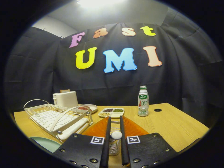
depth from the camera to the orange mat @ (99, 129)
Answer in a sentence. The range from the camera to the orange mat @ (99, 129) is 9.0 centimetres.
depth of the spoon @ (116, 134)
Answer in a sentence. The range from the camera to the spoon @ (116, 134) is 7.2 centimetres.
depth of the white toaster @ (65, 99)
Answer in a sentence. The range from the camera to the white toaster @ (65, 99) is 49.8 centimetres.
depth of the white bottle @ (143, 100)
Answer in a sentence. The range from the camera to the white bottle @ (143, 100) is 34.3 centimetres.
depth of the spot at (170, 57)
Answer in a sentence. The range from the camera to the spot at (170, 57) is 60.2 centimetres.
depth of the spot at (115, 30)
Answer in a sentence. The range from the camera to the spot at (115, 30) is 77.6 centimetres.
